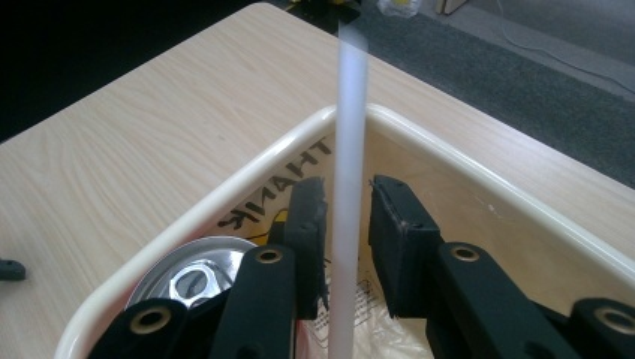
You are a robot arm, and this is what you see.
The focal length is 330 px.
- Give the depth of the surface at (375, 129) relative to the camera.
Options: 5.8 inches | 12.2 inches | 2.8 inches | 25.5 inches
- 5.8 inches
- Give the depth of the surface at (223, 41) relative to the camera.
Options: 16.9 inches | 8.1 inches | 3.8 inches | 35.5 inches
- 16.9 inches
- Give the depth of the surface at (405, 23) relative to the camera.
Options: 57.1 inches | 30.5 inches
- 57.1 inches
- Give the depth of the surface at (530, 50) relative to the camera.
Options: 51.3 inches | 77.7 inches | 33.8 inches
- 51.3 inches
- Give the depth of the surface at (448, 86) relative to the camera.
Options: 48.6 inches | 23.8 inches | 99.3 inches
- 48.6 inches
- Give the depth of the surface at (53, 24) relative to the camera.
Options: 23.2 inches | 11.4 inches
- 23.2 inches
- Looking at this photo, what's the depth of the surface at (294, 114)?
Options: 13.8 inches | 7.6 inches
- 13.8 inches
